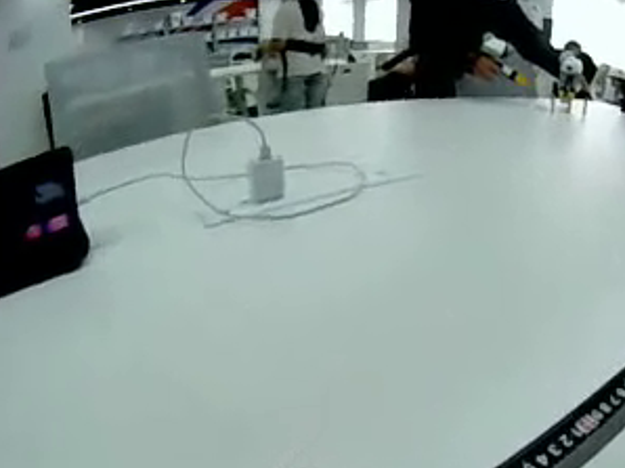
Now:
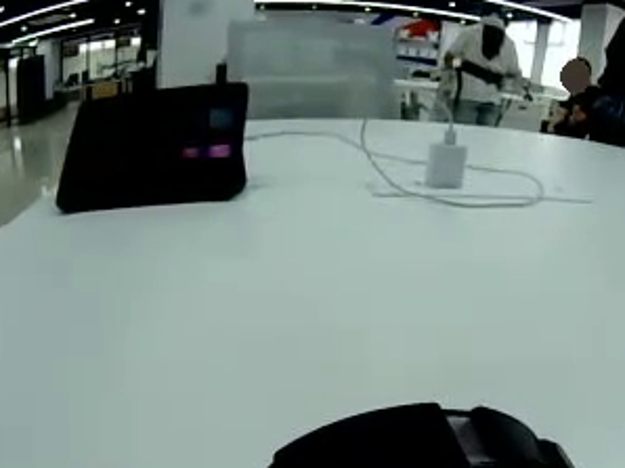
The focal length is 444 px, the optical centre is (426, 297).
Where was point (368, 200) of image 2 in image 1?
[202, 232]
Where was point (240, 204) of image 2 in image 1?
[89, 269]
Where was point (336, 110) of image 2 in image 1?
[163, 117]
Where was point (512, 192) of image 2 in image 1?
[338, 183]
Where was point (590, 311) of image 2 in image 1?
[421, 301]
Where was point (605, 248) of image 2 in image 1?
[431, 226]
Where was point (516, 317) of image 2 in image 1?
[354, 327]
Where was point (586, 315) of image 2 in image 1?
[417, 307]
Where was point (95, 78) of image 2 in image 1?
out of view
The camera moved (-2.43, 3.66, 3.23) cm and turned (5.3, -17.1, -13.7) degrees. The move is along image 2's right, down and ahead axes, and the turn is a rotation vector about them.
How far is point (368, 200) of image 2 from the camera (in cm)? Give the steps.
In image 1: (202, 232)
Lens distortion: too large to triangulate
Estimated depth ≈ 46.8 cm
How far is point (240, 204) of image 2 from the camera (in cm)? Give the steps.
In image 1: (89, 269)
Lens distortion: too large to triangulate
Estimated depth ≈ 42.5 cm
